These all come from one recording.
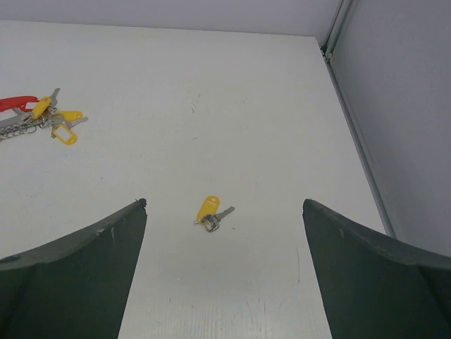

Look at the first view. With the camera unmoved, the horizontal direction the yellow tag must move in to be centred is right.
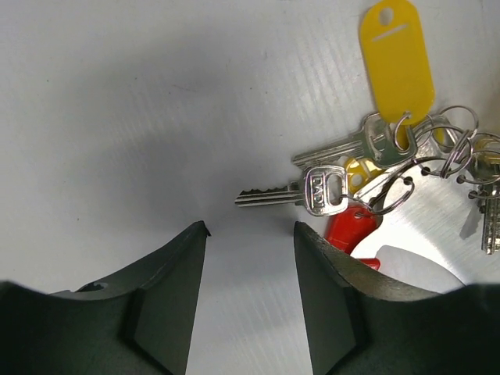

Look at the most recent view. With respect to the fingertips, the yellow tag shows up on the right side of the frame.
